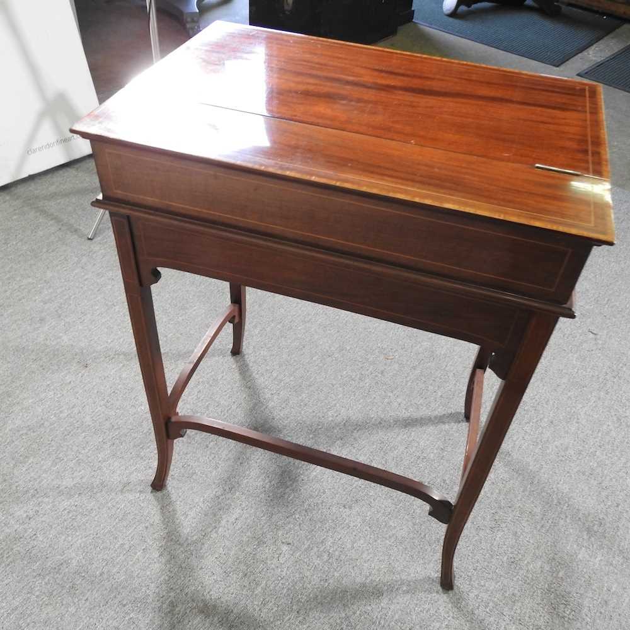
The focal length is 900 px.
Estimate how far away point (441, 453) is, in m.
1.783
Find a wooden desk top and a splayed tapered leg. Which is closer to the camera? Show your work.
Wooden desk top: at (374, 124), depth ~ 121.6 cm
Splayed tapered leg: at (146, 345), depth ~ 141.1 cm
Comparison: 121.6 < 141.1
Closer to the camera: wooden desk top
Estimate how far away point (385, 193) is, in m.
1.077
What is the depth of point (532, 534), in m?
1.647
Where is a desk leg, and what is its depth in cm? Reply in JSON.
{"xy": [495, 434], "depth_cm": 128.6}
